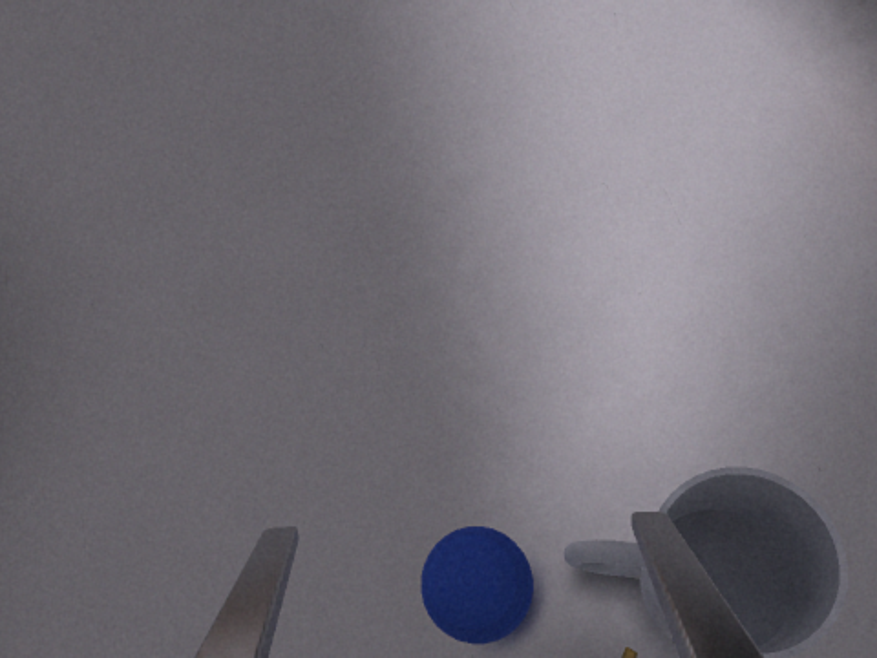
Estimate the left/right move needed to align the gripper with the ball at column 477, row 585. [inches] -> 0.5 in right
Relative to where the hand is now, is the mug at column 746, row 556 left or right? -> right
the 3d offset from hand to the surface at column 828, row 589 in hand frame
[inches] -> 6.1 in right, 5.0 in down, 5.5 in forward
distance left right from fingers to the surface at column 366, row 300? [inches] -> 2.0 in left
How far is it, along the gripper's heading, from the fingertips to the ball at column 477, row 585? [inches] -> 7.1 in
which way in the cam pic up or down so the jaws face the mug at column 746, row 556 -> down
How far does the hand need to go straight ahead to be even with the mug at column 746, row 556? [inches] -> 8.3 in
